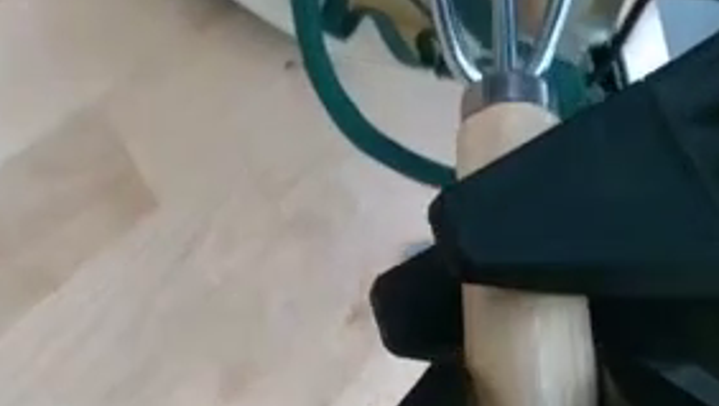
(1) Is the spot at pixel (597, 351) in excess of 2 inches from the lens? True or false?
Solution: True.
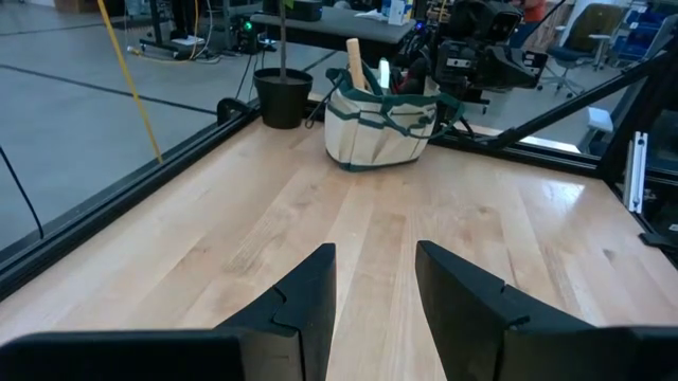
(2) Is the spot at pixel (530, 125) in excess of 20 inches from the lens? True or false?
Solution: True.
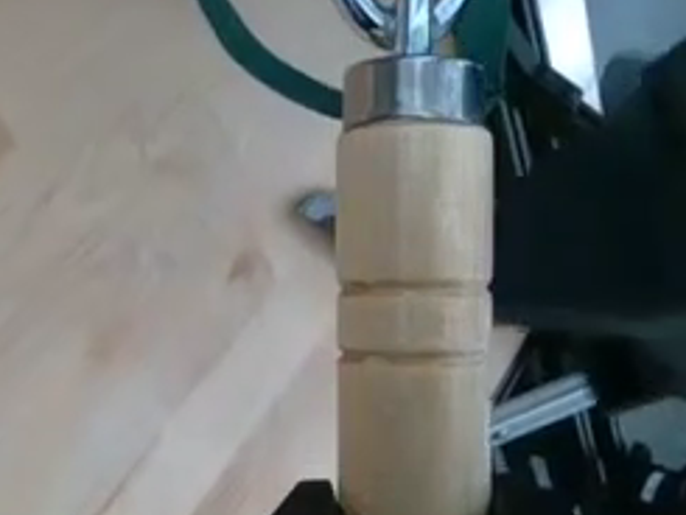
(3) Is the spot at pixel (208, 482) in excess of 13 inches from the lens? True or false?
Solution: True.
